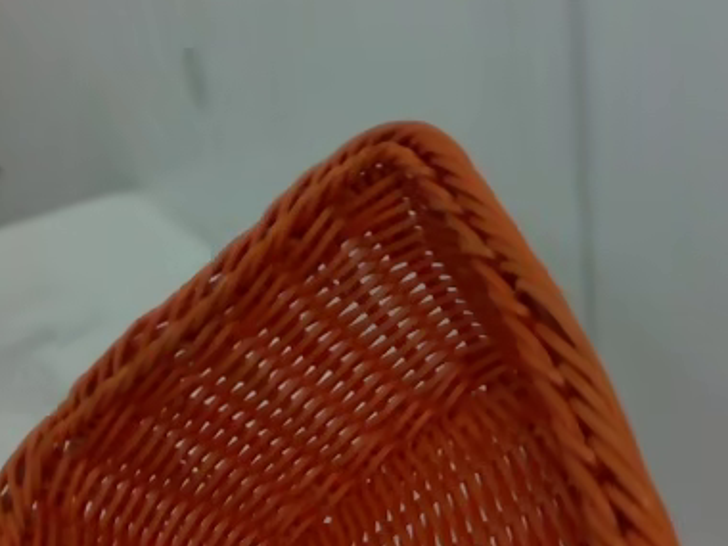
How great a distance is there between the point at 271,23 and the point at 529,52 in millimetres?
231

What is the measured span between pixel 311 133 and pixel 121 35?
27.1cm

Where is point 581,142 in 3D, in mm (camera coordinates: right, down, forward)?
(83, -50, 439)

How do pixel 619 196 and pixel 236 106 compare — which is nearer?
pixel 619 196

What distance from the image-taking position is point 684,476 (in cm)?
45.9

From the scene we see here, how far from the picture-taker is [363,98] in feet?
1.91

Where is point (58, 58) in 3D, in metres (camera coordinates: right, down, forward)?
(-0.257, -0.182, 1.004)

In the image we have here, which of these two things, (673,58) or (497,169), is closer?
(673,58)

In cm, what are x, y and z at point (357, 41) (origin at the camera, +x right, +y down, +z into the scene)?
(-0.3, -11.3, 56.4)

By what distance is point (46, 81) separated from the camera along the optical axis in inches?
41.71

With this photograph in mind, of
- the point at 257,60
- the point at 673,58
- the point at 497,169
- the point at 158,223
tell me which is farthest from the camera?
the point at 158,223

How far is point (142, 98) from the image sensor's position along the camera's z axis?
875 millimetres

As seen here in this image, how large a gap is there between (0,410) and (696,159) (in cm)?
47.7

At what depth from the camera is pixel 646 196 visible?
0.42 meters

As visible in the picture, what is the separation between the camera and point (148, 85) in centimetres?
85.2

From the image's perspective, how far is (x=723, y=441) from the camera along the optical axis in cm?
43.1

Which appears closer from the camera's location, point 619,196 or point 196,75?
point 619,196

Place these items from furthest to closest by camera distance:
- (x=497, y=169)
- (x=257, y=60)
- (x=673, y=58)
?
(x=257, y=60) → (x=497, y=169) → (x=673, y=58)

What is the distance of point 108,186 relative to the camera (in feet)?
3.37

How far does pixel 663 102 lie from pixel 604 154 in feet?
0.14

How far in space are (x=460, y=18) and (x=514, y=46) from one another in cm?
3.6

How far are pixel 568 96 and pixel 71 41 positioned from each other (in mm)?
623

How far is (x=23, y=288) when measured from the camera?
850mm
